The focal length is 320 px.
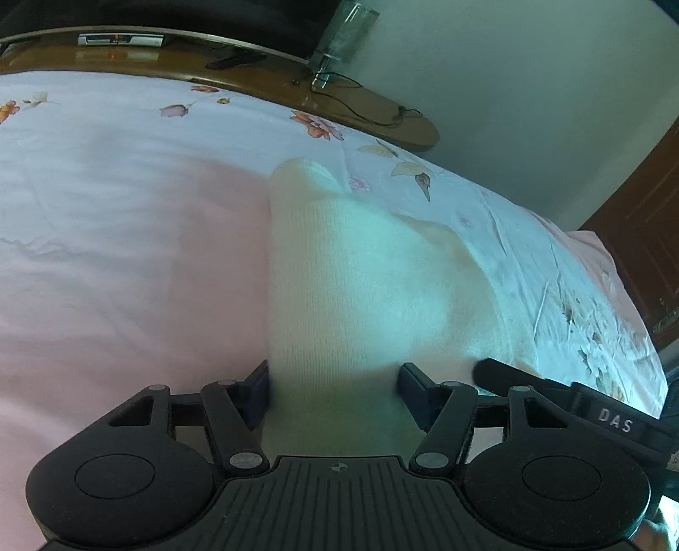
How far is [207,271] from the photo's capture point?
0.547 ft

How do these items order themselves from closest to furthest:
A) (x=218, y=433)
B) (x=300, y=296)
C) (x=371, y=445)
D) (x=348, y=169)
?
(x=218, y=433)
(x=371, y=445)
(x=300, y=296)
(x=348, y=169)

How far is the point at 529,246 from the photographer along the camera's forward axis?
456 millimetres

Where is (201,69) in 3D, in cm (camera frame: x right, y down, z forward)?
(-30.8, -49.5, 52.1)

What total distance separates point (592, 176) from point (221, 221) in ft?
6.20

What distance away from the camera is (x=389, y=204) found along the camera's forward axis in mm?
311

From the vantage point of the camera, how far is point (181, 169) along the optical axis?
0.20 meters

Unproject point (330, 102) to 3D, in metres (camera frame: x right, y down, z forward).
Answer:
(-0.023, -0.460, 0.667)

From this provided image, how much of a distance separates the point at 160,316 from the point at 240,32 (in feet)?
2.51

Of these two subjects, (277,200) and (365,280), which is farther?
(277,200)

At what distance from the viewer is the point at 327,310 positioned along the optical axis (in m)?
0.15

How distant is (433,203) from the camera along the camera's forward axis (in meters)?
0.36

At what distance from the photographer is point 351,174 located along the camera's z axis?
0.31 meters

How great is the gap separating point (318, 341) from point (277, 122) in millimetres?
282

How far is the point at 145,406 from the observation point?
8.1 cm

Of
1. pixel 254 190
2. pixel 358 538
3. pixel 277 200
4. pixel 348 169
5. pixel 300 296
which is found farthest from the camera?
pixel 348 169

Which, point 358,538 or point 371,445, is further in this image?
point 371,445

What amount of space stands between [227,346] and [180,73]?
662 millimetres

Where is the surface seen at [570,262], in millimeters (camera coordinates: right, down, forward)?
(495, -62, 545)

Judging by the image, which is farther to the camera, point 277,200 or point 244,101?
point 244,101

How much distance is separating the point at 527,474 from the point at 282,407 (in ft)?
0.33

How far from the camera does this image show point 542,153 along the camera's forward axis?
114.5cm

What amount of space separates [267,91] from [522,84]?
1.01m
